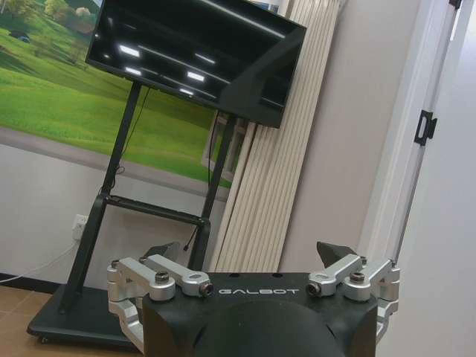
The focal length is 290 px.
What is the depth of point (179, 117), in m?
1.646
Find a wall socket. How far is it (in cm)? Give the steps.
Location: (79, 221)
Edges: (74, 240), (82, 215)
Span in pixels = sqrt((82 - 74)^2 + (240 - 215)^2) = 26 px
Real span ≈ 13.9 cm
Distance = focal length * real span / span in pixels = 290 * 13.9 / 26 = 155.0 cm
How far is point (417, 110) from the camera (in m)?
1.075
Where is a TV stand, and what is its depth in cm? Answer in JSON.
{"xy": [67, 317], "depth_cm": 122.4}
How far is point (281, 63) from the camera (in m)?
1.507
